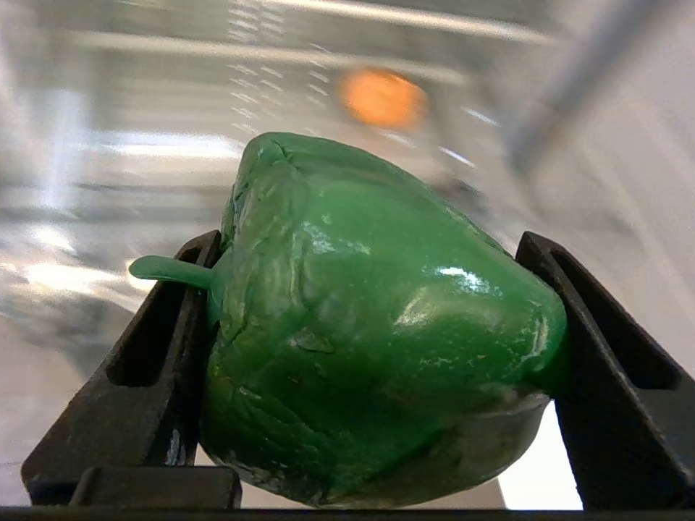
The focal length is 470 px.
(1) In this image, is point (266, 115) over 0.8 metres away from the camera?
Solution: No.
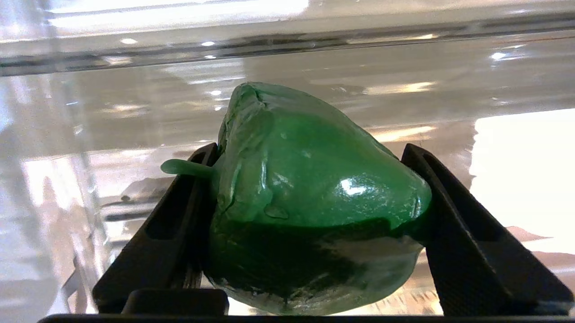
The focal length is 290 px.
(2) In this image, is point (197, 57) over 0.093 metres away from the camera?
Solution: Yes.
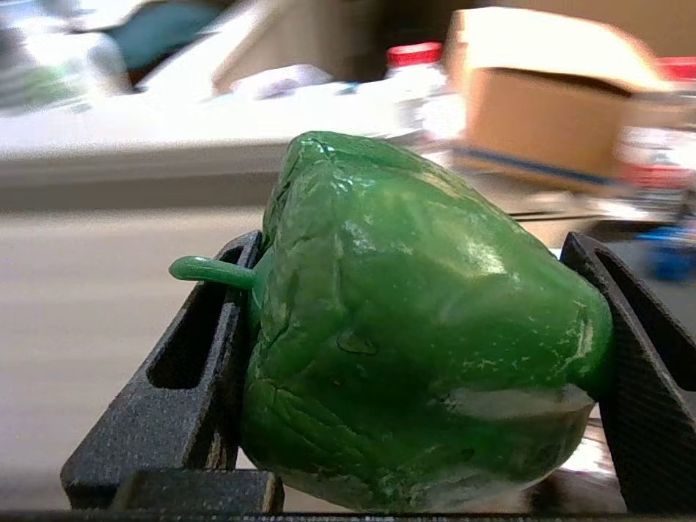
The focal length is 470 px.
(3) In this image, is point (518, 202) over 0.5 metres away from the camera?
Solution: Yes.
